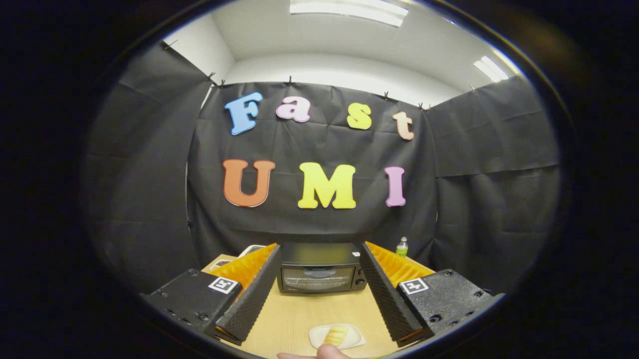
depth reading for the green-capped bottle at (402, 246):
67.8 cm
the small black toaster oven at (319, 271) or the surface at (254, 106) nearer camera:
The small black toaster oven at (319, 271)
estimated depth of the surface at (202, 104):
75.2 cm
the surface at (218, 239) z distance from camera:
75.7 cm
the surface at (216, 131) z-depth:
81.6 cm
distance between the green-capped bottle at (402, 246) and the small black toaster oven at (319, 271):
47.0 cm
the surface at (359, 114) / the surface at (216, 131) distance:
99.2 cm
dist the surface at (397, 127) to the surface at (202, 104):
147.1 cm
